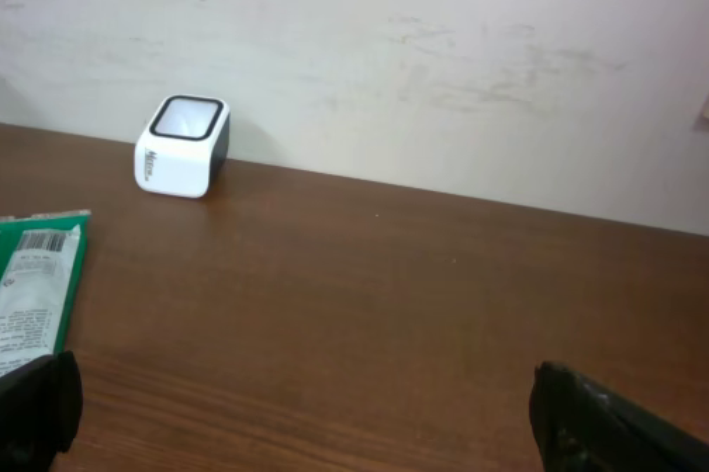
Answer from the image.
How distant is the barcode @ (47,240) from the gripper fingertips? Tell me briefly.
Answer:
15.0 inches, roughly.
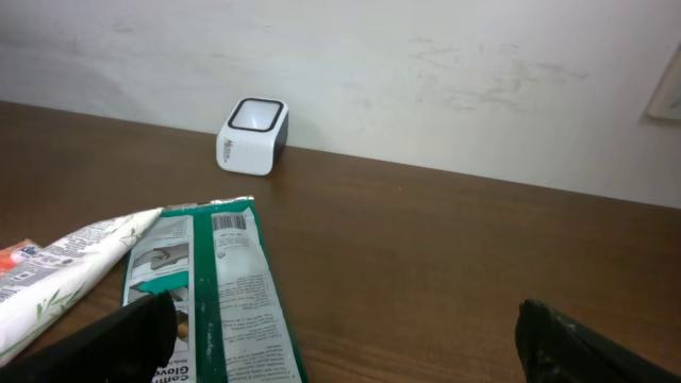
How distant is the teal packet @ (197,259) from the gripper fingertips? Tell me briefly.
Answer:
11.1 inches, roughly.
